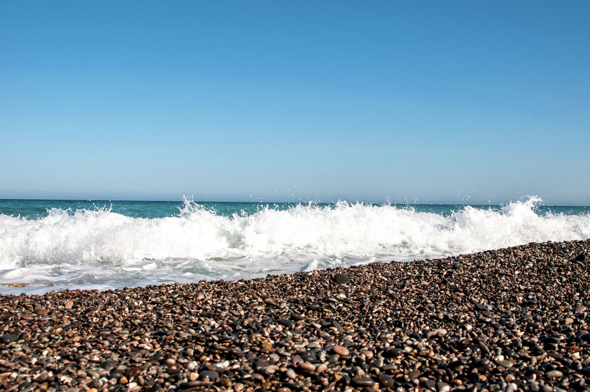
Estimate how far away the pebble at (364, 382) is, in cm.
311.3
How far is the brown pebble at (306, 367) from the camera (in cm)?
330.1
